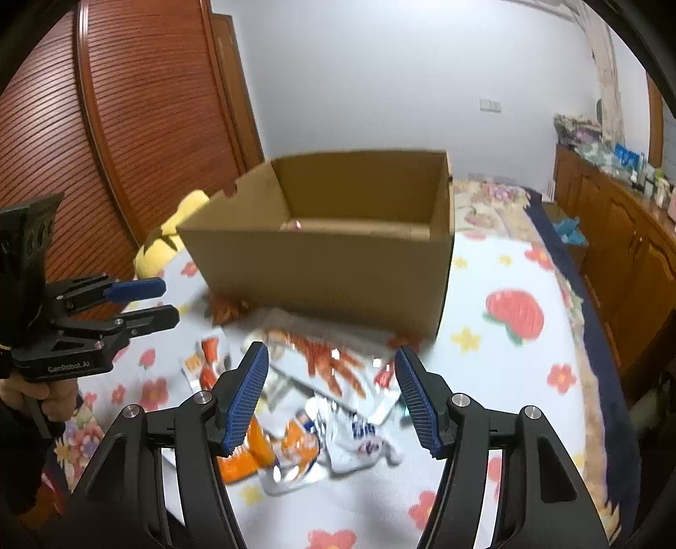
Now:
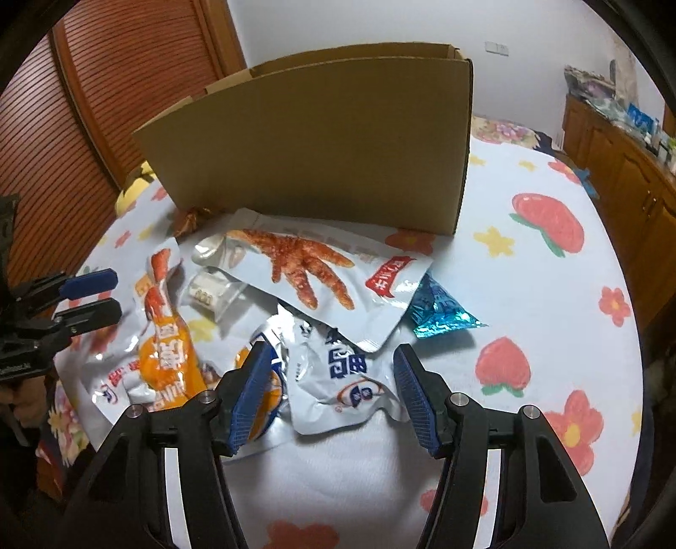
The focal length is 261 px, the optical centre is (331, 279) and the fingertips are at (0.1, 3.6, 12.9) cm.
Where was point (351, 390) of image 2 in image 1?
[366, 444]
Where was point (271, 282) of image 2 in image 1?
[308, 376]
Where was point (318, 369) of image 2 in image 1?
[345, 433]
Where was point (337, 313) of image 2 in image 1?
[356, 401]
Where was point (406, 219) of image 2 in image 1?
[400, 325]
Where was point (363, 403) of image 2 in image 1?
[373, 453]
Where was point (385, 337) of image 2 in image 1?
[386, 414]
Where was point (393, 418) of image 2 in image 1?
[393, 462]
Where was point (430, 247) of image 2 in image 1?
[418, 347]
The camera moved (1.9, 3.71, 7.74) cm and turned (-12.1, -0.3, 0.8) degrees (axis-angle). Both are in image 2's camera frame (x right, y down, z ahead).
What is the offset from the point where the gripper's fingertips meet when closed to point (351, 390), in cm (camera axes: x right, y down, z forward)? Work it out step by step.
Match in image 1: (366, 444)
Lens distortion: too large to triangulate
Estimated depth ≈ 11.0 cm
Right of the camera ≈ 0.9 cm
Down from the camera ≈ 5.0 cm
From the fingertips = (right, down, depth) − fingertips = (0.9, 5.0, 11.0) − (0.1, 3.6, 12.9) = (0.8, 1.4, -1.9) cm
Between the fingers? yes
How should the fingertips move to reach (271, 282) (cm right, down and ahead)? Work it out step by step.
Match in image 1: (308, 376)
Lens distortion: small
With the camera's turn undone = (308, 376) rotated by (12.1, 0.3, -0.8) degrees = (311, 317)
Parallax in x = 311 − 271 = 40 px
Pixels from centre = 311 − 331 = -20 px
Depth = (focal length × move right − pixels from centre × move ahead) ÷ parallax = (261 × 1.9 − (-20) × 7.74) ÷ 40 = (495.9 − (-154.8)) ÷ 40 = 650.7 ÷ 40 = 16.3 cm
Right of the camera = (x − centre x) × depth ÷ focal length = (271 − 331) × 16.3 ÷ 261 = -3.7 cm
Down from the camera = (y − centre y) × depth ÷ focal length = (282 − 279) × 16.3 ÷ 261 = 0.2 cm
From the fingertips = (right, down, depth) − fingertips = (-3.7, 0.2, 16.3) − (0.1, 3.6, 12.9) = (-3.8, -3.4, 3.4) cm
Between the fingers? no
